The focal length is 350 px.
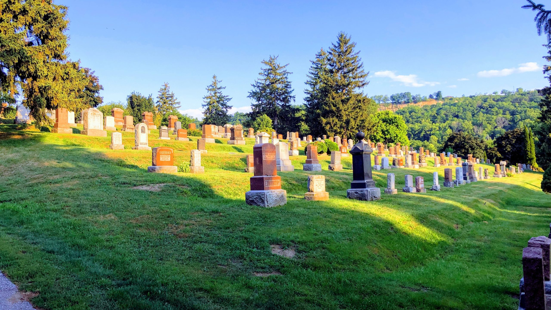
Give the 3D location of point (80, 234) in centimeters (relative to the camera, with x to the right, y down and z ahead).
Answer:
(-403, 165, 716)

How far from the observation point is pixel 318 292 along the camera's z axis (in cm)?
555

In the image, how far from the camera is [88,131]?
2388 centimetres

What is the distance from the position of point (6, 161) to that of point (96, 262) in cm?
1400

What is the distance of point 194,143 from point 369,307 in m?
24.0

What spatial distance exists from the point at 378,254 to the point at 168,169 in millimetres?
10977

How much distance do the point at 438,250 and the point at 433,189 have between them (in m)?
11.5

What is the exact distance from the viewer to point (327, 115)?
2191 inches

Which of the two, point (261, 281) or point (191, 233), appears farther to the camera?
point (191, 233)

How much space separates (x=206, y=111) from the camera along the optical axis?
6850 centimetres

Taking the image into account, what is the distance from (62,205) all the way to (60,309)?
233 inches

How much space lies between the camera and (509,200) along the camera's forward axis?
20.4 meters

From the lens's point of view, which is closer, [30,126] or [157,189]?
[157,189]

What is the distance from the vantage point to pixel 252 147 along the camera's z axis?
108ft

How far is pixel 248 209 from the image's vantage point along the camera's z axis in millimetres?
10242

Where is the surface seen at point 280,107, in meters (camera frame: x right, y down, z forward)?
(1.05, -9.16, 66.25)

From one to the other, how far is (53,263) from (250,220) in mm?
4358

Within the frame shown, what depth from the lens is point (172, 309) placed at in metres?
4.57

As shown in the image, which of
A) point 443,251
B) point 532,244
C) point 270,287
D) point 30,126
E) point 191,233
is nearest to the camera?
point 532,244

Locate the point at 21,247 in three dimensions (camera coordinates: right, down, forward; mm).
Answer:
(-4638, 1694, 6316)

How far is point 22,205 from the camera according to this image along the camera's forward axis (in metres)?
9.48

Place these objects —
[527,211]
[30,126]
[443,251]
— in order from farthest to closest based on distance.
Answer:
1. [30,126]
2. [527,211]
3. [443,251]

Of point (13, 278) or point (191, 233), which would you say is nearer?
point (13, 278)
